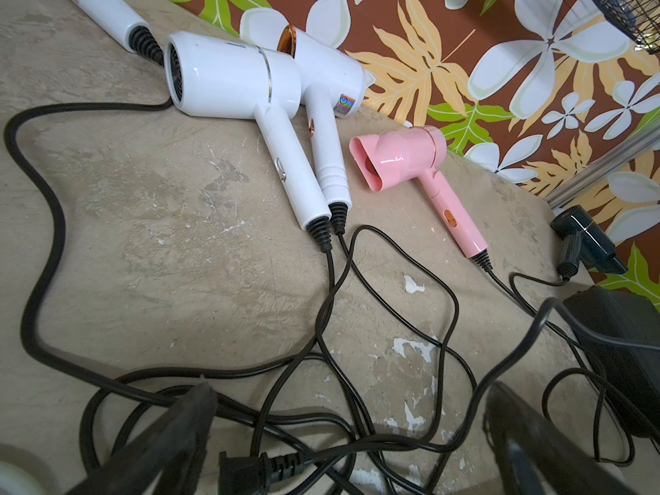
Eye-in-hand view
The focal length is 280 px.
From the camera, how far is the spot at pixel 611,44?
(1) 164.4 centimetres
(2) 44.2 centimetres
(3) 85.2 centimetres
2
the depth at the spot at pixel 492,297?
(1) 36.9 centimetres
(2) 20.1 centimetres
1
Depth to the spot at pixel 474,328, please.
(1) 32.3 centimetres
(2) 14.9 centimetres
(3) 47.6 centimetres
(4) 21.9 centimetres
1
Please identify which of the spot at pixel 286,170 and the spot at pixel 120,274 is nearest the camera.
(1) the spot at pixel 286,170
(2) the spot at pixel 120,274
2
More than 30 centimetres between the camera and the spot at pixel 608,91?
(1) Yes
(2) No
1
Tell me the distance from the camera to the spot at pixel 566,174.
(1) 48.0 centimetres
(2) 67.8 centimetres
2
